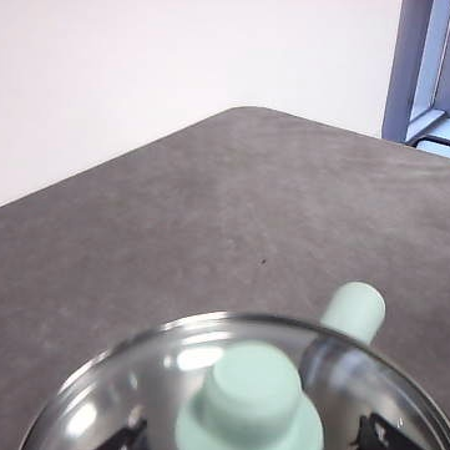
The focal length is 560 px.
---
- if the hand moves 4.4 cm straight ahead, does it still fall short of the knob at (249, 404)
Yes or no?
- No.
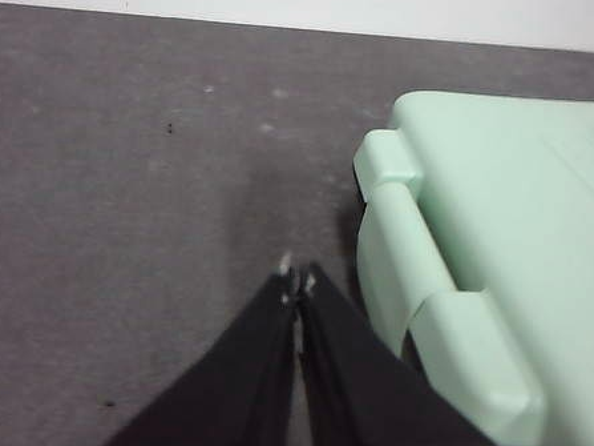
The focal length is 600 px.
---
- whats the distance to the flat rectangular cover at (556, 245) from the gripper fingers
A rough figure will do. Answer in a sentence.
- I'd put it at 14 cm.
